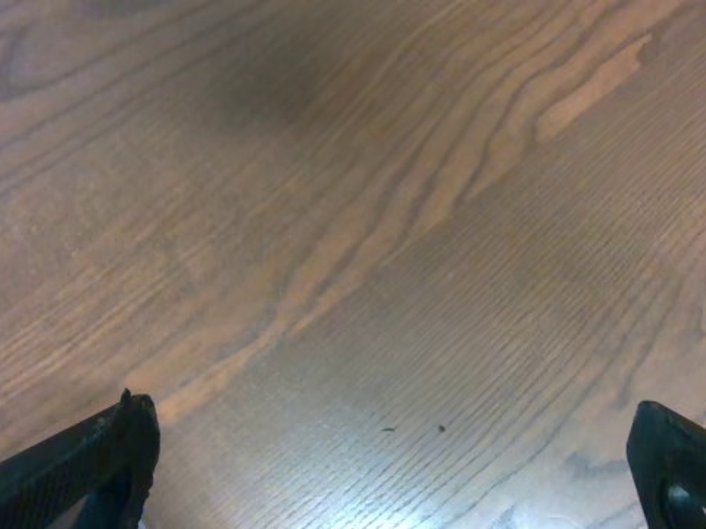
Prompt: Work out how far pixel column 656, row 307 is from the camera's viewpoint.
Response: Maybe 0.318 m.

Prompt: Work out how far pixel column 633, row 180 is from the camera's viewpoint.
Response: Maybe 0.327 m.

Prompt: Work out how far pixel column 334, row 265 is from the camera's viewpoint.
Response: Maybe 0.329 m.

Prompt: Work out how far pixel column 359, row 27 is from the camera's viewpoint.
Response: Maybe 0.345 m.

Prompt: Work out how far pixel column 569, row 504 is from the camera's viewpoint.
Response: Maybe 0.309 m.

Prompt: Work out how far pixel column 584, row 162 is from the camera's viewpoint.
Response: Maybe 0.329 m.

